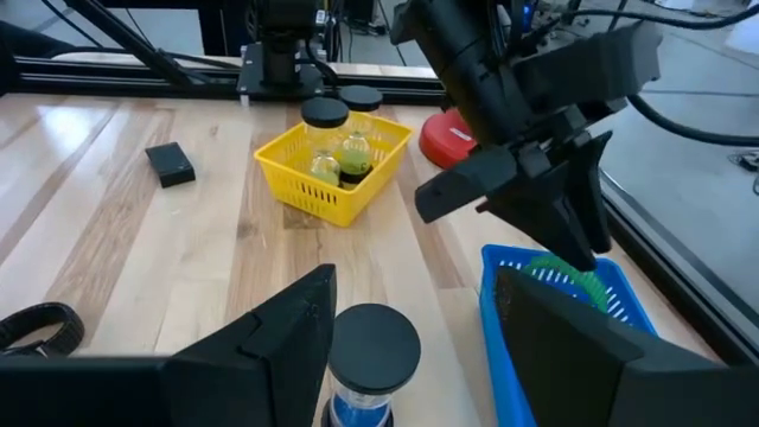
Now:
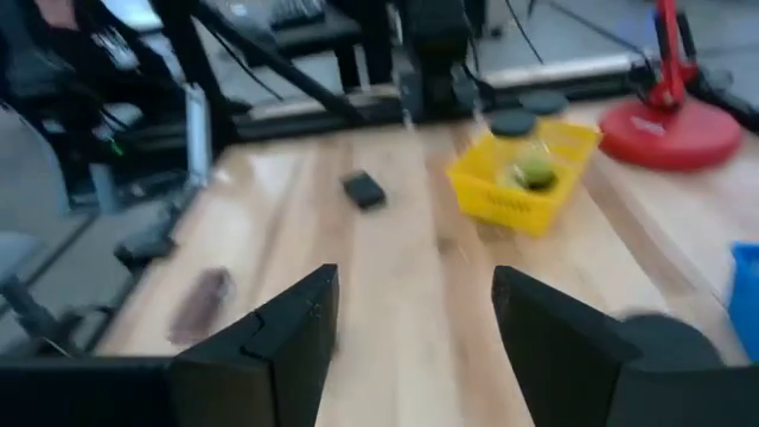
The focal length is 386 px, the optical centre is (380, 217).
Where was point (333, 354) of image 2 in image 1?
[77, 348]
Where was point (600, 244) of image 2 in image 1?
[397, 239]
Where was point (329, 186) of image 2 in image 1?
[131, 155]
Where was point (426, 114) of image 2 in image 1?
[264, 91]
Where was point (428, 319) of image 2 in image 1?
[206, 308]
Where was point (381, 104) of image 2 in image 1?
[217, 74]
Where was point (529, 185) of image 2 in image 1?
[341, 177]
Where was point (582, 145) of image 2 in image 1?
[398, 143]
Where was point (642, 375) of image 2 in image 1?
on the gripper
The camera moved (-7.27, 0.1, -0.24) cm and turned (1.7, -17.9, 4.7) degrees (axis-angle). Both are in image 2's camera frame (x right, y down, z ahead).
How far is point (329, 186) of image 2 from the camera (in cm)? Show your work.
Same point in image 1: (131, 155)
Lens distortion: small
Corrected for the turn = (131, 155) rotated by (-1.7, 17.9, -4.7) degrees = (274, 187)
Disparity in x = 274 - 329 = -55 px
Pixels from centre = 274 - 380 = -106 px
Depth = (focal length · move right - pixels from centre · move ahead) / disparity = (386 · (-7.27) - (-106) · (-0.24)) / (-55) = (-2806.22 - 25.44) / (-55) = -2831.66 / (-55) = 51.5 cm
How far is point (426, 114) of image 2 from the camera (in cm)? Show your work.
Same point in image 1: (264, 91)
Lens distortion: small
Corrected for the turn = (264, 91) rotated by (-1.7, 17.9, -4.7) degrees = (379, 114)
Disparity in x = 379 - 426 = -47 px
Pixels from centre = 379 - 380 = -1 px
Depth = (focal length · move right - pixels from centre · move ahead) / disparity = (386 · (-7.27) - (-1) · (-0.24)) / (-47) = (-2806.22 - 0.24) / (-47) = -2806.46 / (-47) = 59.7 cm
